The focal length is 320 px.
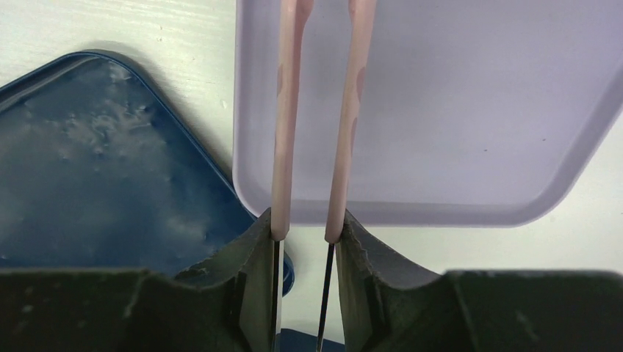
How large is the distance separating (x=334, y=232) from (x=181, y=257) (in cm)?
13.1

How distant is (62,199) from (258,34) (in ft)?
0.449

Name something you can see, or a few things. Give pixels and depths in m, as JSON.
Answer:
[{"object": "lilac tray", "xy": [455, 110], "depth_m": 0.180}]

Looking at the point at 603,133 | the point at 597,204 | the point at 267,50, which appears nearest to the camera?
the point at 267,50

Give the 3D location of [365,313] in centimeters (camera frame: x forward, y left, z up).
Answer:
(7.2, -1.3, -3.1)

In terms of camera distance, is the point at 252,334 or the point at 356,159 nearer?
the point at 252,334

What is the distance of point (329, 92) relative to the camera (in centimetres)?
16.4

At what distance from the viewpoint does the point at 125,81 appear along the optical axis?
5.71 inches

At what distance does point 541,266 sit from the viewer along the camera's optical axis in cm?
27.4

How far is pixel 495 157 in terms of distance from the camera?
0.663 ft

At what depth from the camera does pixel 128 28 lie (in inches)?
5.38

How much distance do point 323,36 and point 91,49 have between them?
103 mm

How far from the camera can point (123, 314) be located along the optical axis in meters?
0.032

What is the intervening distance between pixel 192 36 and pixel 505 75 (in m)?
0.163

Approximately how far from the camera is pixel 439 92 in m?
0.173

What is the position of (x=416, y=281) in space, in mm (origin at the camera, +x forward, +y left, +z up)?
(65, -22, -22)

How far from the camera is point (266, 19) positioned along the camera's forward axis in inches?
5.57
